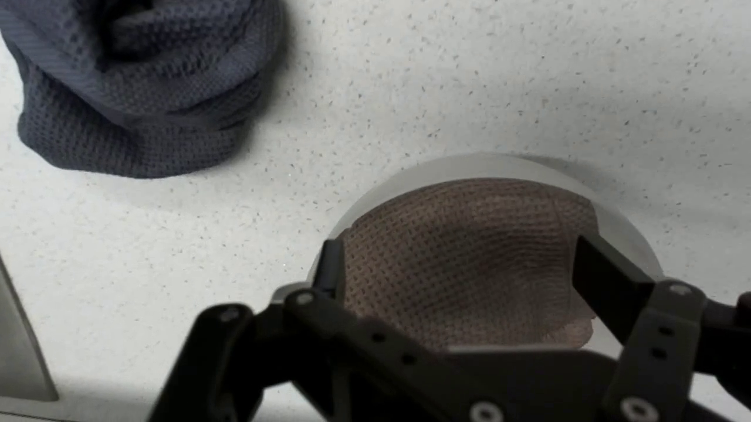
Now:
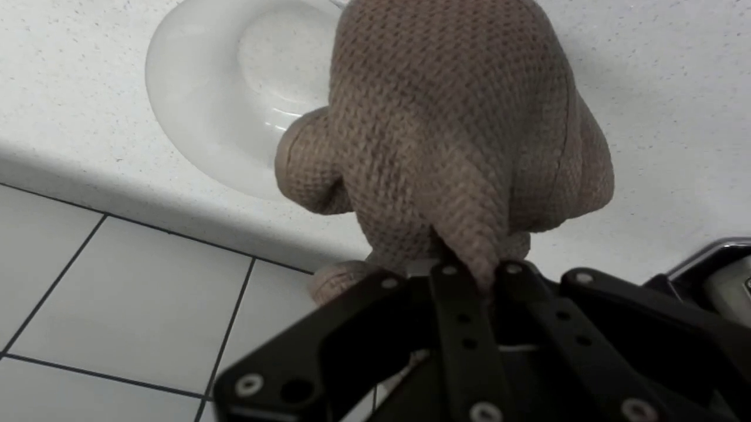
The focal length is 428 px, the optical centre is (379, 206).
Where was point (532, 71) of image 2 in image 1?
moved
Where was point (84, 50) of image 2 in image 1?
[211, 276]
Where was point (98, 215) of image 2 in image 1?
out of view
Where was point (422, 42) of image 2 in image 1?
moved
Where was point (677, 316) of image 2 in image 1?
on the gripper
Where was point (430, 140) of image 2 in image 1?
moved
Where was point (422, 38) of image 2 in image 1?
moved
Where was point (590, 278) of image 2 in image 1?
on the gripper
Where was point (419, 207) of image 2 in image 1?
moved
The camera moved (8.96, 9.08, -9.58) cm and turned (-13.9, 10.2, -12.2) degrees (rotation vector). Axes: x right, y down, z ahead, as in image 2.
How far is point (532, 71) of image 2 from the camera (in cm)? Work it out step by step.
In image 1: it moved, so can't triangulate
Depth by eye ≈ 13.4 cm
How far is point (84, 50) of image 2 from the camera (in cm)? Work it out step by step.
In image 1: (211, 276)
Lens distortion: small
Corrected for the turn = (211, 276) rotated by (13.9, -10.2, 12.2) degrees = (115, 124)
Shift in y = 124 - 50 = 74 px
Pixels from centre = 124 - 206 = -82 px
Depth = (focal length × move down - pixels from centre × move ahead) / shift = (428 × 9.08 - (-82) × (-9.58)) / 74 = (3886.24 - 785.56) / 74 = 3100.68 / 74 = 41.9 cm
